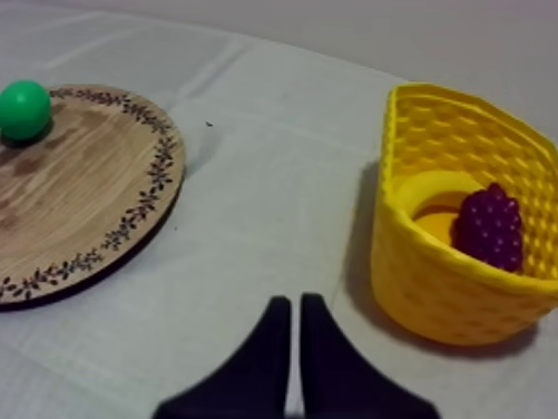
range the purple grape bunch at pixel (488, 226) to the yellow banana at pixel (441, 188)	63 millimeters
